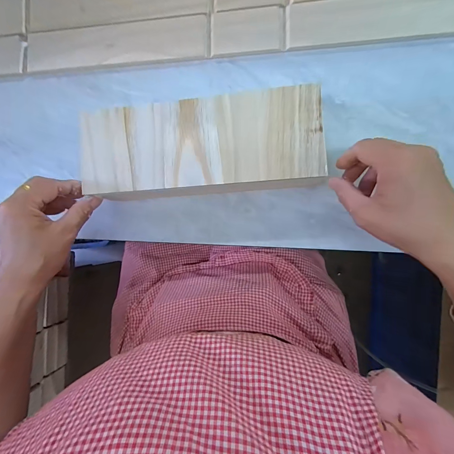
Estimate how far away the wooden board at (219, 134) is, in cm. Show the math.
Endpoints: (80, 154), (323, 134)
Physical size ≈ 28.0 cm
Size in the image = √((323 − 80)² + (154 − 134)²) = 244 px
Focal length ≈ 270 px
Depth = focal length × physical size ÷ size in the image = 270 × 28.0 ÷ 244 = 31.0 cm
